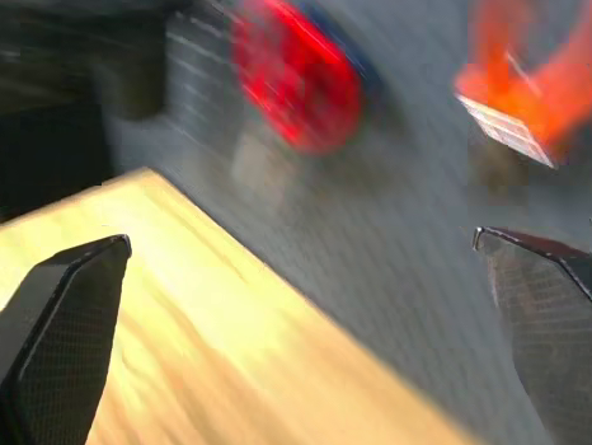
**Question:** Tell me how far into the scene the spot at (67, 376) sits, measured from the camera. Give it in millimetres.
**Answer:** 72 mm

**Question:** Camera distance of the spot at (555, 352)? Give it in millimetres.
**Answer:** 82 mm

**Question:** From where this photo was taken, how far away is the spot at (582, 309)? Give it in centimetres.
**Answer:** 7.5 cm

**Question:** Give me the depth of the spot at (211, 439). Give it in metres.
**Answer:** 0.368 m

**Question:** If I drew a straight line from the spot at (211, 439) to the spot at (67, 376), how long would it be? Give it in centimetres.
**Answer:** 32.8 cm

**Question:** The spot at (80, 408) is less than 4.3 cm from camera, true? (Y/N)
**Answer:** N

